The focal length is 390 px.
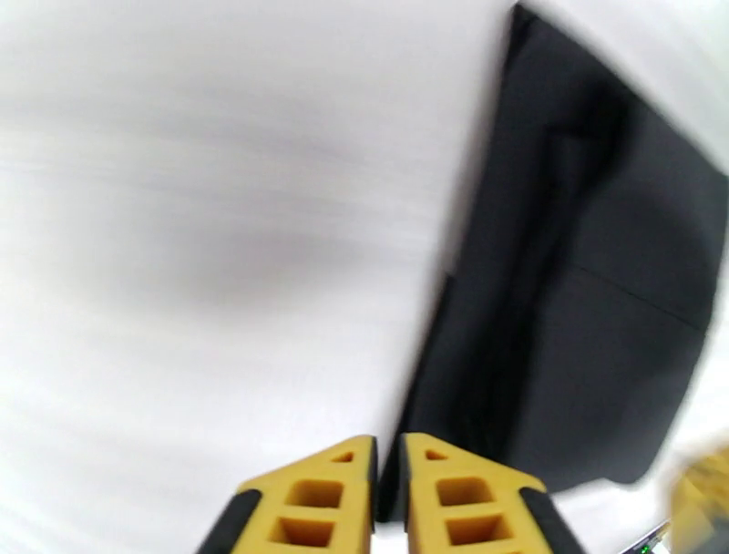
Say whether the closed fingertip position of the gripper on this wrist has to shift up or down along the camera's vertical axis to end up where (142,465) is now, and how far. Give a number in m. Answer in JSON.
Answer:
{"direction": "down", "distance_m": 0.038}

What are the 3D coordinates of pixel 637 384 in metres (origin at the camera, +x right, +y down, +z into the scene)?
(0.167, 0.074, 0.193)

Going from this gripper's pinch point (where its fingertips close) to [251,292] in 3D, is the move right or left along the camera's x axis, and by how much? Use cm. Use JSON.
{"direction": "left", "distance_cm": 4.6}

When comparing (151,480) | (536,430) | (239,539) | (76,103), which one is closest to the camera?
(239,539)

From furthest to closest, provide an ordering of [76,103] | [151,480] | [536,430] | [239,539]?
1. [536,430]
2. [151,480]
3. [76,103]
4. [239,539]

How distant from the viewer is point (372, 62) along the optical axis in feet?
0.400

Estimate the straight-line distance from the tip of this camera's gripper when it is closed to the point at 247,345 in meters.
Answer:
0.066

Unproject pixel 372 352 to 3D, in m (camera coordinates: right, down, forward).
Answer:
(-0.002, 0.031, 0.143)

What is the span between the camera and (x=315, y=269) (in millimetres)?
131

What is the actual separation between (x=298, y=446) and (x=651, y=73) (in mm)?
279

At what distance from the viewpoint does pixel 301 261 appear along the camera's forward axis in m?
0.129

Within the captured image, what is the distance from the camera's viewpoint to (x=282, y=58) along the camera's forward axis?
113mm

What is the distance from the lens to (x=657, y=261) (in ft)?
0.581

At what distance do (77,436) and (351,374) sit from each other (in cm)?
13.3

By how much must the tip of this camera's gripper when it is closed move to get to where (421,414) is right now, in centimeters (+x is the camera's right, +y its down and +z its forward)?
(1.6, 1.3, 6.3)

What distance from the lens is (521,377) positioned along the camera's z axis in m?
0.162

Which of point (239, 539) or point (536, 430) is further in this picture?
point (536, 430)

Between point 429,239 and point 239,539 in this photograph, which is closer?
point 239,539

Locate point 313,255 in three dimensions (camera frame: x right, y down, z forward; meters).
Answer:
(-0.022, -0.005, 0.130)

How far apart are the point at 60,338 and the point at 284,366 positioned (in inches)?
3.80

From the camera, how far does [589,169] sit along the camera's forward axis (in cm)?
15.2

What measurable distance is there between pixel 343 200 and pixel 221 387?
0.270 ft

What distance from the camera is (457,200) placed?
141 mm

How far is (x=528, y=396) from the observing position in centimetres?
16.5

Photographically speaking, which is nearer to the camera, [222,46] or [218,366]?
[222,46]

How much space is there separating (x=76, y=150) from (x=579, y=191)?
0.207 meters

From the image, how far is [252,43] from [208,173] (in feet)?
0.159
